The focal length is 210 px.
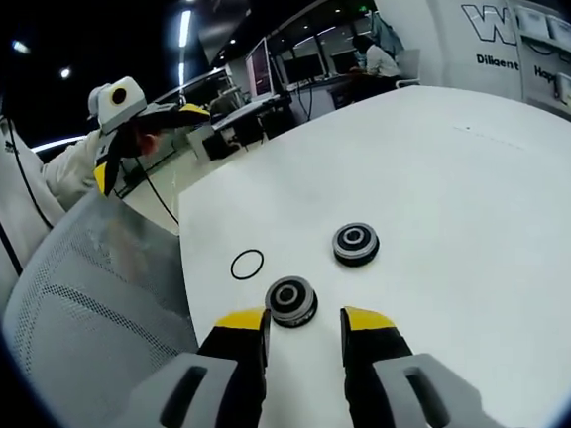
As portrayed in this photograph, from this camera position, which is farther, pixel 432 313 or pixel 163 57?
pixel 163 57

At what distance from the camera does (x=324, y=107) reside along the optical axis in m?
1.96

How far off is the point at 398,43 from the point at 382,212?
246.2 cm

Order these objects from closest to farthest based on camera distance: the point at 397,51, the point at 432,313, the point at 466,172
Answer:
the point at 432,313 → the point at 466,172 → the point at 397,51

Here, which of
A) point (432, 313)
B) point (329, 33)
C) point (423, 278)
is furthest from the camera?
point (329, 33)

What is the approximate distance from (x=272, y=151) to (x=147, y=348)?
496 millimetres

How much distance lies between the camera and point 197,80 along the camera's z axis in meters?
3.85

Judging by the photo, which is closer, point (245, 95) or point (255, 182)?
point (255, 182)

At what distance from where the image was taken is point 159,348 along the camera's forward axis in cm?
16.0

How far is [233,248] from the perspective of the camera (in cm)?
26.6

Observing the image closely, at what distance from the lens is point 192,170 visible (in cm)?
354.3

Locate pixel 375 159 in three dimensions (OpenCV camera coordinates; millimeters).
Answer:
(147, -91, 316)

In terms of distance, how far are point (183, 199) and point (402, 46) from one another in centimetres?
254.1

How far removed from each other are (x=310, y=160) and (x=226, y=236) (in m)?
0.22

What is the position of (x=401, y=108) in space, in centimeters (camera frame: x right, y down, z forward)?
(34.5, -31.8, 50.1)

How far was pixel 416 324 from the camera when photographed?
11.5cm

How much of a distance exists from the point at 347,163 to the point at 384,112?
0.33 metres

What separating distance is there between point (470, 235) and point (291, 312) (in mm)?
182

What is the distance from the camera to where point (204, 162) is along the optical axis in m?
3.69

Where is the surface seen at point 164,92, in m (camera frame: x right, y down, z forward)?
(-2.909, -2.813, 3.723)

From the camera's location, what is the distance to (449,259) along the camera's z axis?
141 mm

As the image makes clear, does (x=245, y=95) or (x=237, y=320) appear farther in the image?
(x=245, y=95)

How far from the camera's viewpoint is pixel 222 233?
30.5 centimetres
